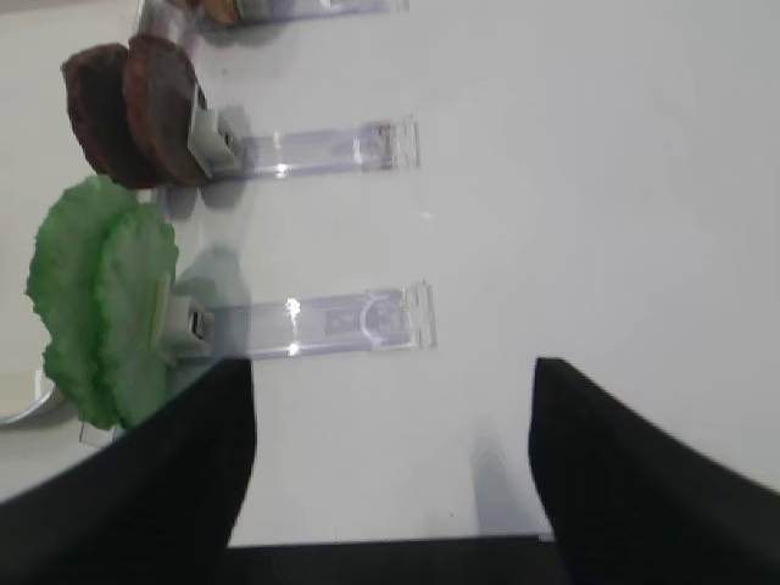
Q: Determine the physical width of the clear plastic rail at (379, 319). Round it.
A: approximately 3 cm
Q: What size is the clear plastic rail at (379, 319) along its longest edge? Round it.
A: approximately 13 cm
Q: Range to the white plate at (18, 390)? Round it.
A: approximately 34 cm
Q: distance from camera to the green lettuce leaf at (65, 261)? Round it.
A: approximately 24 cm
